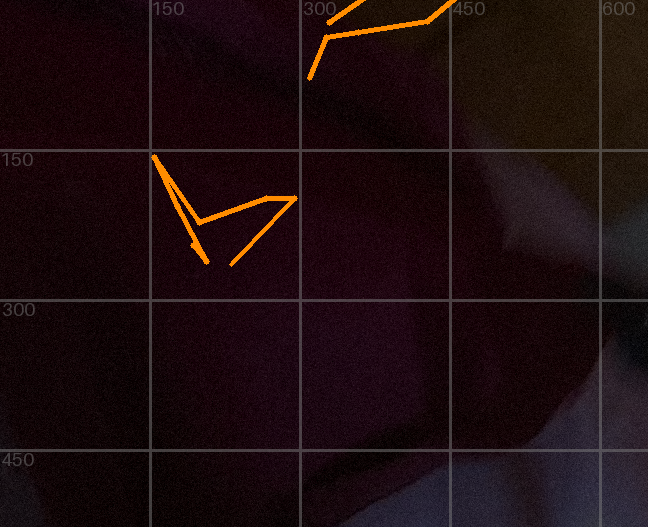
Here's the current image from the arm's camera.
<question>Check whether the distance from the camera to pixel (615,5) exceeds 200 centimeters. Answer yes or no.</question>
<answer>no</answer>
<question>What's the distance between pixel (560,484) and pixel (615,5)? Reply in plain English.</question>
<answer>The distance of pixel (560,484) from pixel (615,5) is about 65.1 centimeters.</answer>
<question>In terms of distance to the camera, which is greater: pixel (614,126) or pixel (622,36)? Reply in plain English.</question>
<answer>In this photo, of pixel (614,126) and pixel (622,36), the more distant one is pixel (614,126).</answer>
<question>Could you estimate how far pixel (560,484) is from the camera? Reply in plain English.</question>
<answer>Pixel (560,484) is at a depth of 36.5 centimeters.</answer>
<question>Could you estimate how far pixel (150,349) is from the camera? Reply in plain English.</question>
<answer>The depth at pixel (150,349) is 8.5 centimeters.</answer>
